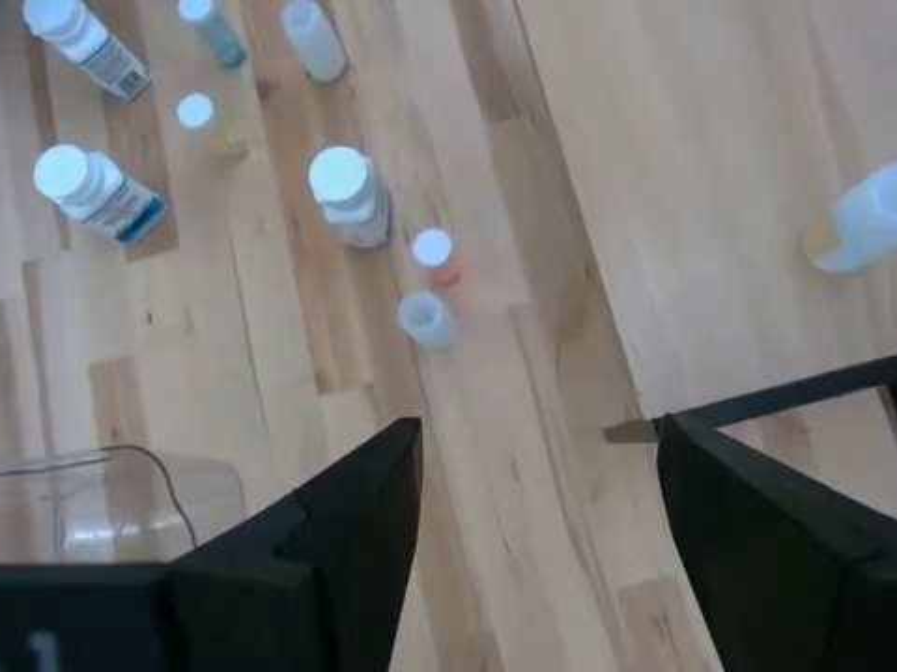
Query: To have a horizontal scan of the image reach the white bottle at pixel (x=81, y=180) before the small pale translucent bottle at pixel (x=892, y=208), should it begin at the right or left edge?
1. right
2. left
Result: 2
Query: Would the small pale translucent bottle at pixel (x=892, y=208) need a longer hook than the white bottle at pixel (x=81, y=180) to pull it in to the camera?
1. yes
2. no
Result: 2
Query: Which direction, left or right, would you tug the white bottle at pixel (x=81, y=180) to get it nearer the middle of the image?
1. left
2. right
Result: 2
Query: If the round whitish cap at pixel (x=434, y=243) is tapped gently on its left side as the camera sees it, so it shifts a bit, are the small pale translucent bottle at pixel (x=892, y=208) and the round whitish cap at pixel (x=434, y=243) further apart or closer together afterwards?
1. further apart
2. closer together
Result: 2
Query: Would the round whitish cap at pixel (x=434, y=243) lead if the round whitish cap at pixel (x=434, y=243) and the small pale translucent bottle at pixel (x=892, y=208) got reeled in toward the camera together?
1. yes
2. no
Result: 2
